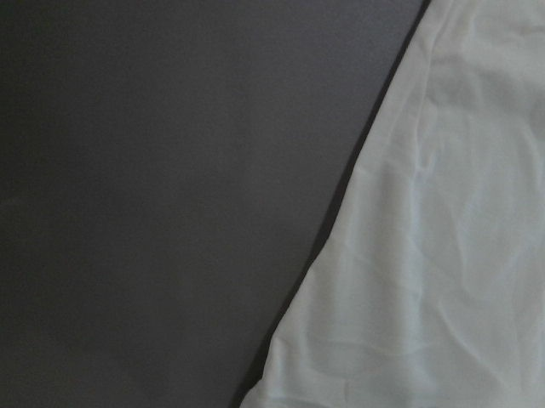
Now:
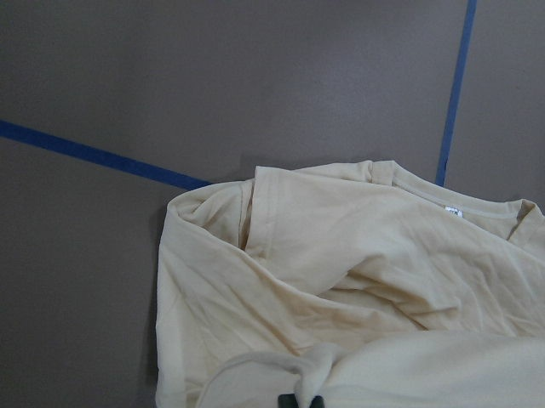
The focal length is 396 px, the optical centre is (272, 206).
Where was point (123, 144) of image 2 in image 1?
out of view
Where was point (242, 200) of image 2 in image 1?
out of view
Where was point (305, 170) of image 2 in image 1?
out of view
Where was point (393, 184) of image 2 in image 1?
out of view
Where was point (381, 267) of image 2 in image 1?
out of view
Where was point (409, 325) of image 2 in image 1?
out of view
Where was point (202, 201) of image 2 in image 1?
out of view
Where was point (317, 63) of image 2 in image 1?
out of view
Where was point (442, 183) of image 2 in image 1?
out of view
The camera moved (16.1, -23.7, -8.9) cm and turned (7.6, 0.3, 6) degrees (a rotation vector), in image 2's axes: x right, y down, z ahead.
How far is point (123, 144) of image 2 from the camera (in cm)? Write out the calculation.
Same point in image 1: out of view, so can't triangulate
Depth ≈ 27.7 cm
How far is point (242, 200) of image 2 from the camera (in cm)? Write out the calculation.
Same point in image 1: out of view, so can't triangulate
Depth ≈ 29.8 cm
